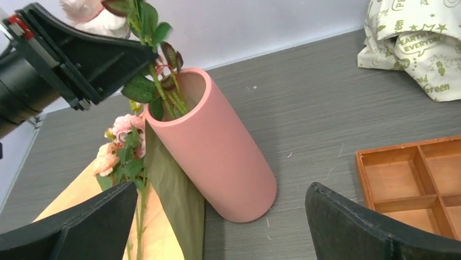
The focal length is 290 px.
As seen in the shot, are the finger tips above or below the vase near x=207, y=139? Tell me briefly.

In the shot, the finger tips are below the vase near x=207, y=139.

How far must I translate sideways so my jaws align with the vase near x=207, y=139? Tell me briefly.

From here, 1.6 cm to the left.

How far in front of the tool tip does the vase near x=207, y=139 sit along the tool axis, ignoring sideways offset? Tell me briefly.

Looks like 14.6 cm.

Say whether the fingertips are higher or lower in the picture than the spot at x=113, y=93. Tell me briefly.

In the picture, the fingertips appear lower than the spot at x=113, y=93.

